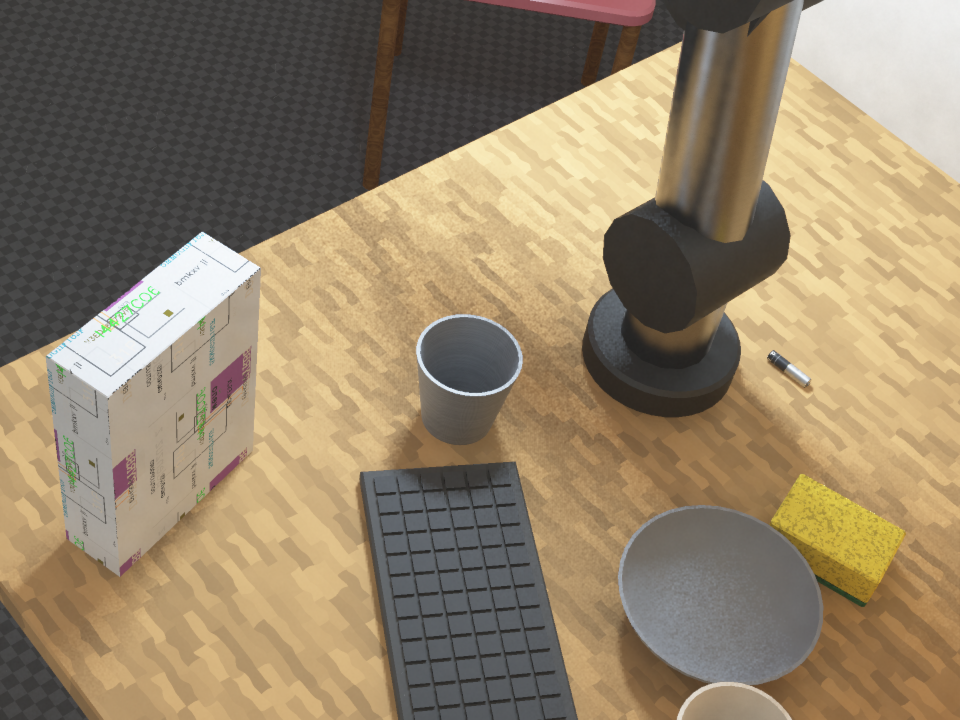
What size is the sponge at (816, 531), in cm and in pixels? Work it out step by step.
Physical span ≈ 9.6 cm
Opposite edges: (778, 509), (885, 570)
Span in pixels = √((885 - 778)² + (570 - 509)²) = 123 px
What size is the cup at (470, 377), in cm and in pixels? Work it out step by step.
Physical span ≈ 10.7 cm
Opposite edges: (470, 315), (470, 443)
Span in pixels = 443 - 315 = 128 px
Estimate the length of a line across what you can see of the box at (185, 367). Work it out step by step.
Physical span ≈ 20.0 cm
Opposite edges: (61, 487), (259, 298)
Span in pixels = √((259 - 61)² + (487 - 298)²) = 274 px
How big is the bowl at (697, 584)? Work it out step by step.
Physical span ≈ 16.0 cm
Opposite edges: (625, 549), (815, 643)
Span in pixels = √((815 - 625)² + (643 - 549)²) = 212 px
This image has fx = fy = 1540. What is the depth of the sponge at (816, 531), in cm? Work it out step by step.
Depth = focal length · physical span / span in pixels = 1540 · 9.6 / 123 = 120.2 cm
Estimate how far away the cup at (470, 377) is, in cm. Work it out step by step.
Depth = focal length · physical span / span in pixels = 1540 · 10.7 / 128 = 128.7 cm
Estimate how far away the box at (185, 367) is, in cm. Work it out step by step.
Depth = focal length · physical span / span in pixels = 1540 · 20.0 / 274 = 112.4 cm
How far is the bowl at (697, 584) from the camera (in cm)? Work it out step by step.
Depth = focal length · physical span / span in pixels = 1540 · 16.0 / 212 = 116.2 cm
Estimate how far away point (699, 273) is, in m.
1.211
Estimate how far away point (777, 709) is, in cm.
104.7
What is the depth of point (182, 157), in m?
2.700
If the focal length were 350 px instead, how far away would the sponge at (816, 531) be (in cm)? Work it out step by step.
Depth = focal length · physical span / span in pixels = 350 · 9.6 / 123 = 27.3 cm
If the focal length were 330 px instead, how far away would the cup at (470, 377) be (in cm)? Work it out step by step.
Depth = focal length · physical span / span in pixels = 330 · 10.7 / 128 = 27.6 cm
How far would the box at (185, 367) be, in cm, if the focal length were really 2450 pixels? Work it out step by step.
Depth = focal length · physical span / span in pixels = 2450 · 20.0 / 274 = 178.8 cm
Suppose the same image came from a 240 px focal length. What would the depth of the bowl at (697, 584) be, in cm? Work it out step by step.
Depth = focal length · physical span / span in pixels = 240 · 16.0 / 212 = 18.1 cm
